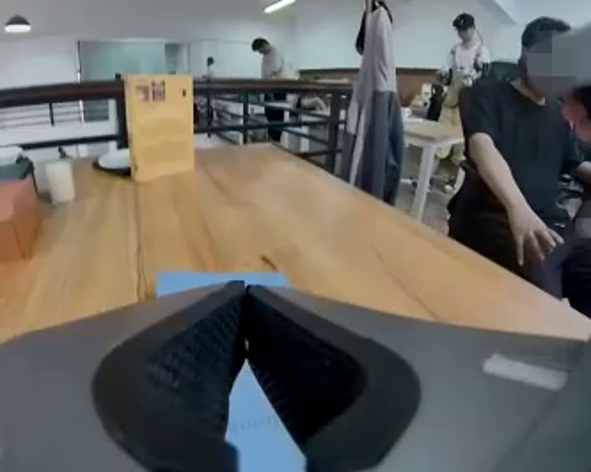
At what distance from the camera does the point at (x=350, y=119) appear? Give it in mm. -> roughly 1249 mm
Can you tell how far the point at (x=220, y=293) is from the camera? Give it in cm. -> roughly 11 cm
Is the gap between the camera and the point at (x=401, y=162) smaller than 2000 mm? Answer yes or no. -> yes
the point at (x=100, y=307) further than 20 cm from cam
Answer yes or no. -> yes
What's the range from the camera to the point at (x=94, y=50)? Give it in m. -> roughly 3.78 m
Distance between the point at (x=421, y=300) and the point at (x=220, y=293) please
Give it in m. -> roughly 0.29 m
